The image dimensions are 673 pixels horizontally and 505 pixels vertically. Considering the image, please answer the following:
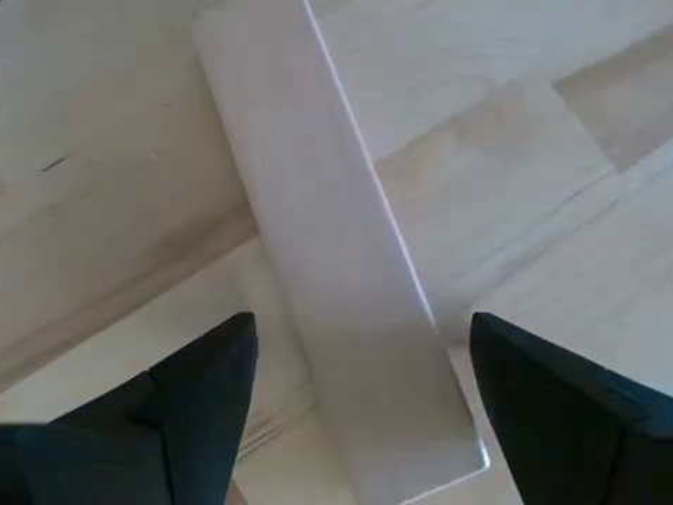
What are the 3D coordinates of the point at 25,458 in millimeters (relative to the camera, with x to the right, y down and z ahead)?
(-25, 16, 35)

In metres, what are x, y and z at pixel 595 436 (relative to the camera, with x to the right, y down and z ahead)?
(0.037, 0.026, 0.066)

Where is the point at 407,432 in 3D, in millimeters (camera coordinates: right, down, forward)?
(15, 39, 98)

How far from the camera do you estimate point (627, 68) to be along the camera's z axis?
128mm

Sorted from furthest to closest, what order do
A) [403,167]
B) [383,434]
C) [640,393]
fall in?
[403,167], [383,434], [640,393]

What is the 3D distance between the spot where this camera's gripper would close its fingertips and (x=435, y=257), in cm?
2.5

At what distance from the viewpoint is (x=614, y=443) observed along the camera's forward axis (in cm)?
6.2

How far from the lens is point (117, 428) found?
5.6cm

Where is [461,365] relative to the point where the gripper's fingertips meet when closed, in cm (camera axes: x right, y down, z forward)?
(2.3, 0.9, 0.2)

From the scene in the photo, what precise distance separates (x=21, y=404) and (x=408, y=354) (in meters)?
0.090

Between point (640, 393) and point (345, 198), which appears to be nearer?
point (640, 393)

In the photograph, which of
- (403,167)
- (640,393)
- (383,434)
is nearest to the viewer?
(640,393)

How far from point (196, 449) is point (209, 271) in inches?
1.94

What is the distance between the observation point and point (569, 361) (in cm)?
8.0

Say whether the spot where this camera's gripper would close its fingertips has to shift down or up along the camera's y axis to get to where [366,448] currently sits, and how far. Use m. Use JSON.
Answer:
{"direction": "down", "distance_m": 0.023}

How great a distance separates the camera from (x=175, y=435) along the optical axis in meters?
0.062

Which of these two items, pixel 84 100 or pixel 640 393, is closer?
pixel 640 393

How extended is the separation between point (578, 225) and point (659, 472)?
0.077 metres

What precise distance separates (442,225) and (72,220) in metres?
0.092

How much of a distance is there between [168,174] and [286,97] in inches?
1.41

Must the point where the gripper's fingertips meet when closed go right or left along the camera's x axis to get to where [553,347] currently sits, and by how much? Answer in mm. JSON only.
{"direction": "right", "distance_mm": 33}

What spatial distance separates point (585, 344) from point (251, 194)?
9.0cm

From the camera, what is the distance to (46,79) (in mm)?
115

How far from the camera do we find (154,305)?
10.8 cm

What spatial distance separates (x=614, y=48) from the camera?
5.08 inches

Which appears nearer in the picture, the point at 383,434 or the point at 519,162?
the point at 383,434

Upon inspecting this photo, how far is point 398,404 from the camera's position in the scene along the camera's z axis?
9.8 cm
